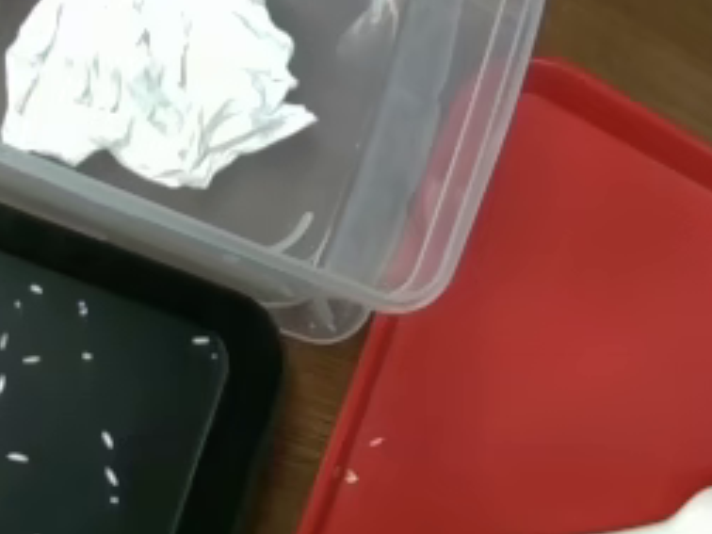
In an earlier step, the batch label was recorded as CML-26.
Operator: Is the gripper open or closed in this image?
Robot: The state of the gripper cannot be determined, as its jaws are not clearly visible in this view.
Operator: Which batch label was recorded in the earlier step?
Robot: CML-26
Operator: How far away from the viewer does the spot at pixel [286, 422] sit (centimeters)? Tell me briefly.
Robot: From the viewpoint of this photo, the spot at pixel [286, 422] is 36.1 centimeters away.
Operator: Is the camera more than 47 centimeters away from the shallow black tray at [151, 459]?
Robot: No.
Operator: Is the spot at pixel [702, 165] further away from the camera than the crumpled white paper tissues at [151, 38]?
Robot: Yes.
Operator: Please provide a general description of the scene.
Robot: A clear plastic container holding crumpled white paper, a black tray and a red tray are arranged on a brown wooden surface. Small white grain-like pieces are scattered on the black tray, and a few also lie on the red tray. Part of a white object is visible at the lower right edge.
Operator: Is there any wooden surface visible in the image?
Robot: Yes, there is.
